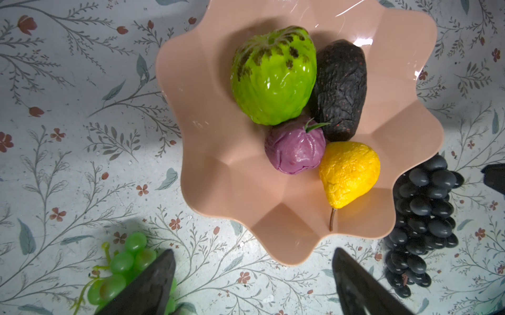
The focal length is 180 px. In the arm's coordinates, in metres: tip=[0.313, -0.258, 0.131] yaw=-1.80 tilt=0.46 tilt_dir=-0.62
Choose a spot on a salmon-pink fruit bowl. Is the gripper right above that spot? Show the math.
Salmon-pink fruit bowl: at (234, 186)
Going straight down, the gripper lands at: (239, 213)
Error right in the picture ≈ -0.003 m
Error up in the picture ≈ 0.020 m
Picture right, in the arm's axes = (cos(yaw), sin(yaw)) = (cos(-1.80), sin(-1.80)) = (-0.227, -0.974)
Picture up, in the arm's axes = (-sin(yaw), cos(yaw)) = (0.974, -0.227)
Move = error right × picture right + error up × picture up = -0.003 × (-0.227, -0.974) + 0.020 × (0.974, -0.227) = (0.020, -0.002) m
Target = tip + move = (0.313, -0.258) + (0.020, -0.002) = (0.333, -0.260) m
Distance to move = √(0.020² + (-0.002)²) = 0.02010 m
Lined up (within 0.02 m)? 0.02010 ≥ 0.02, so no
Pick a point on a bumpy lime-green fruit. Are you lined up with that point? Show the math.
Bumpy lime-green fruit: at (274, 69)
Going straight down, the gripper lands at: (239, 213)
Error right in the picture ≈ 0.022 m
Error up in the picture ≈ 0.107 m
Picture right, in the arm's axes = (cos(yaw), sin(yaw)) = (cos(-1.80), sin(-1.80)) = (-0.227, -0.974)
Picture up, in the arm's axes = (-sin(yaw), cos(yaw)) = (0.974, -0.227)
Move = error right × picture right + error up × picture up = 0.022 × (-0.227, -0.974) + 0.107 × (0.974, -0.227) = (0.099, -0.046) m
Target = tip + move = (0.313, -0.258) + (0.099, -0.046) = (0.412, -0.304) m
Distance to move = √(0.099² + (-0.046)²) = 0.109 m
Lined up (within 0.02 m)? 0.109 ≥ 0.02, so no
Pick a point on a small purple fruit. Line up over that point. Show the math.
Small purple fruit: at (295, 142)
Going straight down, the gripper lands at: (239, 213)
Error right in the picture ≈ 0.049 m
Error up in the picture ≈ 0.059 m
Picture right, in the arm's axes = (cos(yaw), sin(yaw)) = (cos(-1.80), sin(-1.80)) = (-0.227, -0.974)
Picture up, in the arm's axes = (-sin(yaw), cos(yaw)) = (0.974, -0.227)
Move = error right × picture right + error up × picture up = 0.049 × (-0.227, -0.974) + 0.059 × (0.974, -0.227) = (0.046, -0.061) m
Target = tip + move = (0.313, -0.258) + (0.046, -0.061) = (0.359, -0.319) m
Distance to move = √(0.046² + (-0.061)²) = 0.076 m
Lined up already (within 0.02 m)? 0.076 ≥ 0.02, so no
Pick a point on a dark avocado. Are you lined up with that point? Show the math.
Dark avocado: at (335, 103)
Going straight down, the gripper lands at: (239, 213)
Error right in the picture ≈ 0.088 m
Error up in the picture ≈ 0.092 m
Picture right, in the arm's axes = (cos(yaw), sin(yaw)) = (cos(-1.80), sin(-1.80)) = (-0.227, -0.974)
Picture up, in the arm's axes = (-sin(yaw), cos(yaw)) = (0.974, -0.227)
Move = error right × picture right + error up × picture up = 0.088 × (-0.227, -0.974) + 0.092 × (0.974, -0.227) = (0.070, -0.107) m
Target = tip + move = (0.313, -0.258) + (0.070, -0.107) = (0.383, -0.365) m
Distance to move = √(0.070² + (-0.107)²) = 0.128 m
Lined up (within 0.02 m)? 0.128 ≥ 0.02, so no
